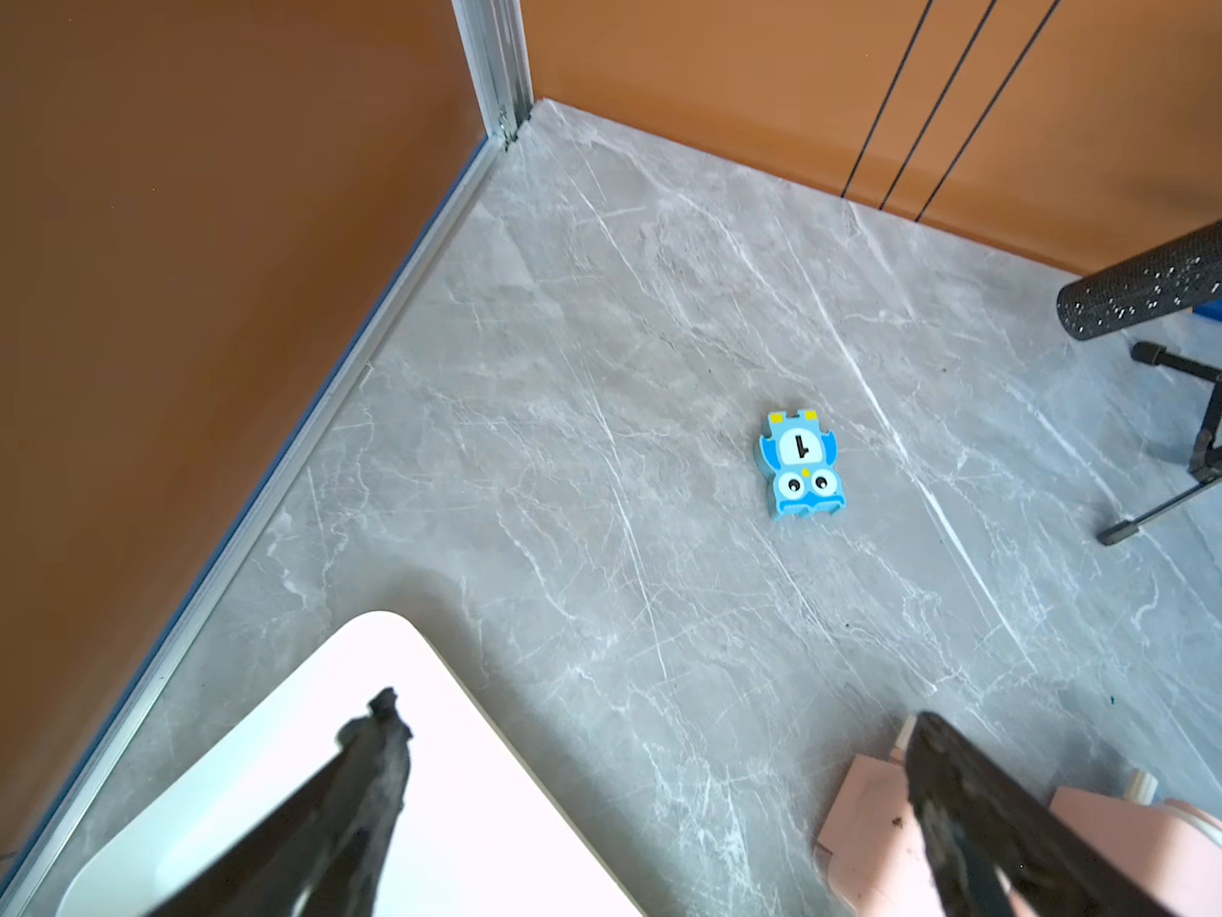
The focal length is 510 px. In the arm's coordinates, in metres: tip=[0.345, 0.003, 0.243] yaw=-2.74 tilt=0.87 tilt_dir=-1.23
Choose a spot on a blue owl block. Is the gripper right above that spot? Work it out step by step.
Blue owl block: pixel (797, 450)
Going straight down, the gripper lands at: (634, 702)
Offset right in the image ≈ 0.109 m
Offset up in the image ≈ 0.148 m
Image right, in the arm's axes = (cos(yaw), sin(yaw)) = (cos(-2.74), sin(-2.74)) = (-0.920, -0.391)
Image up, in the arm's axes = (-sin(yaw), cos(yaw)) = (0.391, -0.920)
Move = offset right · image right + offset up · image up = 0.109 · (-0.920, -0.391) + 0.148 · (0.391, -0.920) = (-0.042, -0.179) m
Goal = tip + move = (0.345, 0.003) + (-0.042, -0.179) = (0.303, -0.176) m
Distance to move = √((-0.042)² + (-0.179)²) = 0.184 m
Lined up (within 0.02 m)? 0.184 ≥ 0.02, so no
